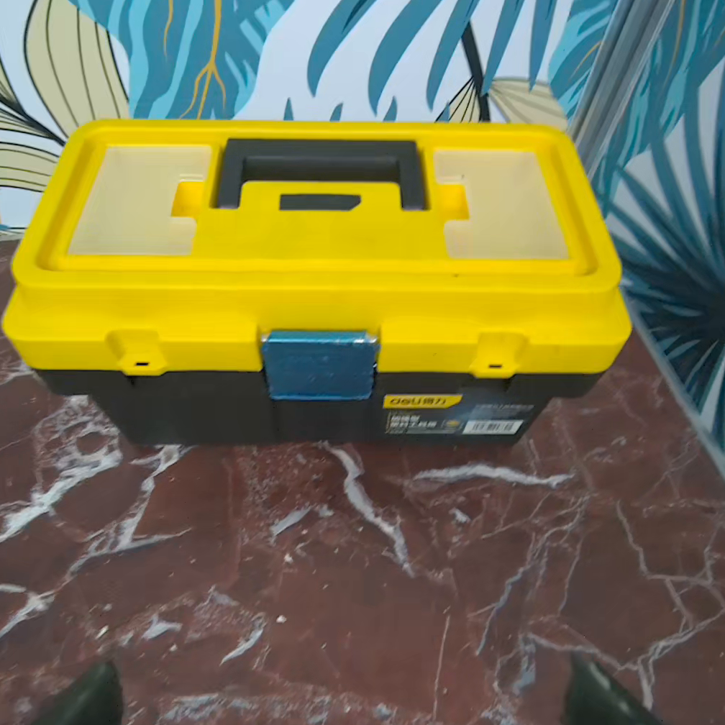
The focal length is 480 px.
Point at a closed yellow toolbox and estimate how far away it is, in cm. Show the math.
Pixel: (313, 281)
Edge pixels: (14, 280), (618, 287)
Size in the image = √((618 − 14)² + (287 − 280)²) = 604 px
Real size ≈ 32.2 cm
Distance = focal length × real size / size in the image = 480 × 32.2 / 604 = 25.6 cm
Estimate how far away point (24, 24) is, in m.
0.42
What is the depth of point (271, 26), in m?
0.45
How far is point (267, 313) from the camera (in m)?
0.27
